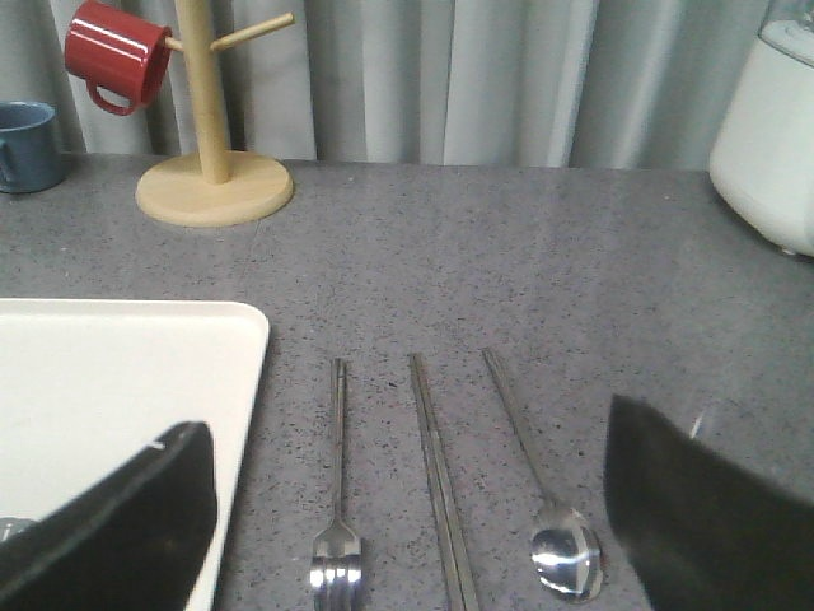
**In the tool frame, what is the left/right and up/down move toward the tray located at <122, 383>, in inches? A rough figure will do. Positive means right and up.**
(-7, -5)

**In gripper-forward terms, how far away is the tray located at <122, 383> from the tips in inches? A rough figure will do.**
10

